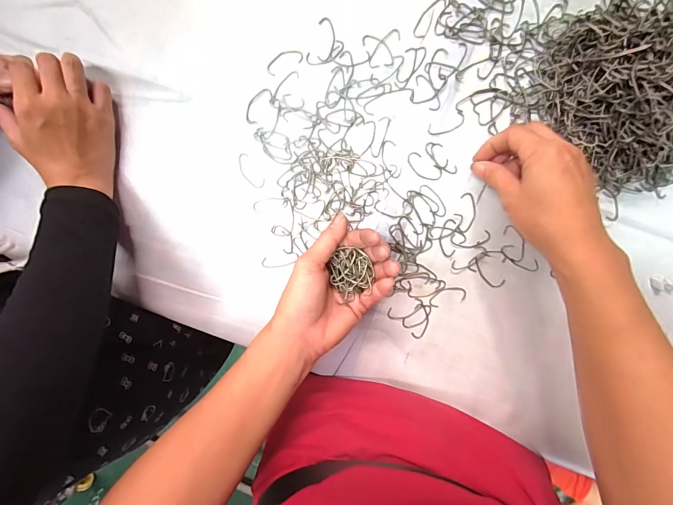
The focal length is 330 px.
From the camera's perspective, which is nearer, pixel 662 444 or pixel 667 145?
pixel 662 444

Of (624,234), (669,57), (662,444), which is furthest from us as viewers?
(624,234)

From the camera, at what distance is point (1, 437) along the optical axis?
0.641 ft

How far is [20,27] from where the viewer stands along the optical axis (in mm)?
352

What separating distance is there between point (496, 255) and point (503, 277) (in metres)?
0.023

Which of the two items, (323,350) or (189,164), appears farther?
(189,164)

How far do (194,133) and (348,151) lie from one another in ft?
0.520

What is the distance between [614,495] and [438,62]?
1.187ft

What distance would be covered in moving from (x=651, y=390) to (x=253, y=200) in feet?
1.135

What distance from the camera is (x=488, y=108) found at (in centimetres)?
31.7

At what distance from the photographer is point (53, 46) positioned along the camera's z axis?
34.5 cm

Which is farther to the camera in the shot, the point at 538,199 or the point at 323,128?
the point at 323,128

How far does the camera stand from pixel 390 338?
0.355m

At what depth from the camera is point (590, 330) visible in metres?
0.232

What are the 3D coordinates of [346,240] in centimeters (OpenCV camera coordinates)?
(0.9, -1.0, 29.2)

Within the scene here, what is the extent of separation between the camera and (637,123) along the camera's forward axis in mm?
275

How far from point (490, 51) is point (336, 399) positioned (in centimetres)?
35.8

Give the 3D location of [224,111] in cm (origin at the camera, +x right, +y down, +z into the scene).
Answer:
(-11.3, -14.2, 33.7)

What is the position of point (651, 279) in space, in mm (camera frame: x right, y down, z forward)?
(307, 26, 326)

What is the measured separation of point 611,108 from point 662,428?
0.793ft

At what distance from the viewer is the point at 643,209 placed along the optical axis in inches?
12.48

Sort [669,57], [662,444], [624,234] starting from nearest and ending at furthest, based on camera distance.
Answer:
1. [662,444]
2. [669,57]
3. [624,234]

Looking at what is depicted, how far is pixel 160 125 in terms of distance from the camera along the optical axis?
34.4 centimetres
